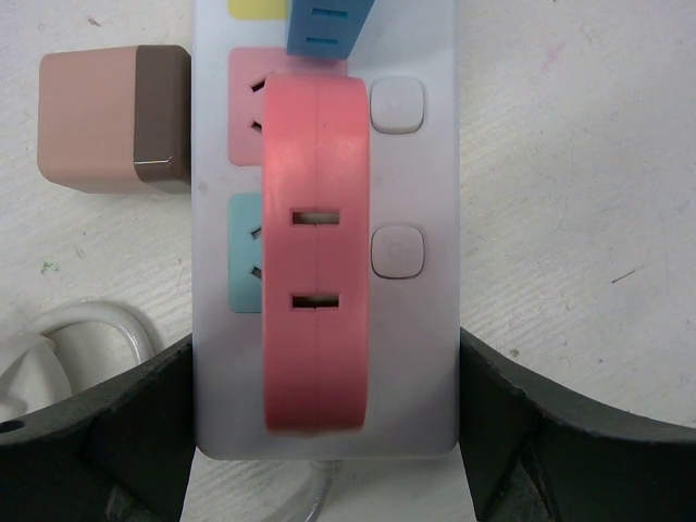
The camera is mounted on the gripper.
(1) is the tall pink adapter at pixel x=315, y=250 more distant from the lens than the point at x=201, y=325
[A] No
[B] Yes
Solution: A
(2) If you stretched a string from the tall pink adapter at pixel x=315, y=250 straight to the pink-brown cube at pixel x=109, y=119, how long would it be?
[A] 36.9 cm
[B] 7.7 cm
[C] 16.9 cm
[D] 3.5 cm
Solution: B
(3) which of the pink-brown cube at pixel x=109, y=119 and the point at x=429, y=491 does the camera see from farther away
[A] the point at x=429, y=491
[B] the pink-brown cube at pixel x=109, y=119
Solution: A
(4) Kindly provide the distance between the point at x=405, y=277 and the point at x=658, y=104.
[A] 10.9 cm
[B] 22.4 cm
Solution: A
